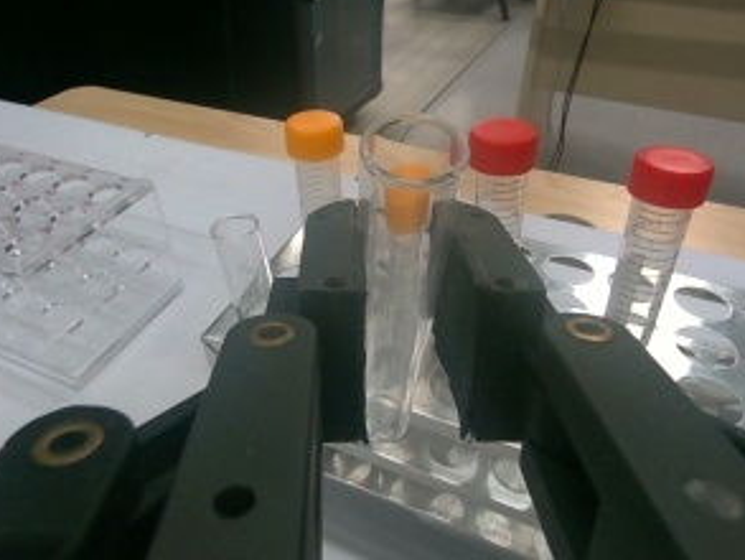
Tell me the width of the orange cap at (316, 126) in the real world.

approx. 20 mm

